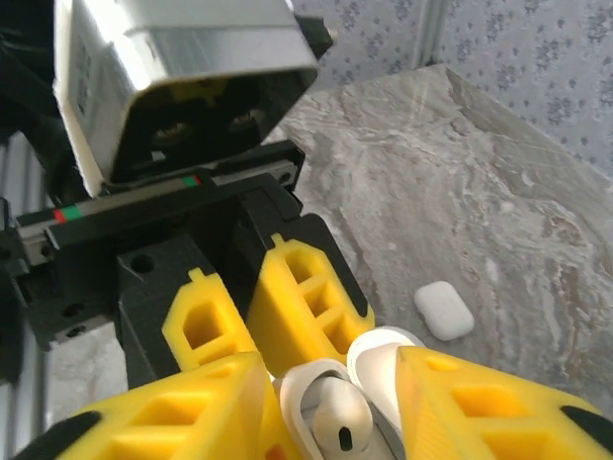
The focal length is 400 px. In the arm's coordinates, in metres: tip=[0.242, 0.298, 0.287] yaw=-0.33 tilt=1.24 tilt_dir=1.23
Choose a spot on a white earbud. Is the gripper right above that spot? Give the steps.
White earbud: pixel (342, 422)
Spot straight below the gripper: (328, 386)
Error right in the picture ≈ 0.003 m
Error up in the picture ≈ -0.009 m
Picture right, in the arm's axes = (cos(yaw), sin(yaw)) = (cos(-0.33), sin(-0.33)) = (0.946, -0.324)
Picture up, in the arm's axes = (-sin(yaw), cos(yaw)) = (0.324, 0.946)
Move = error right × picture right + error up × picture up = 0.003 × (0.946, -0.324) + (-0.009) × (0.324, 0.946) = (0.000, -0.009) m
New position = tip + move = (0.242, 0.298) + (0.000, -0.009) = (0.242, 0.289) m
Length of the move = √(0.000² + (-0.009)²) = 0.009 m
Lined up (within 0.02 m)? 0.009 < 0.02, so yes
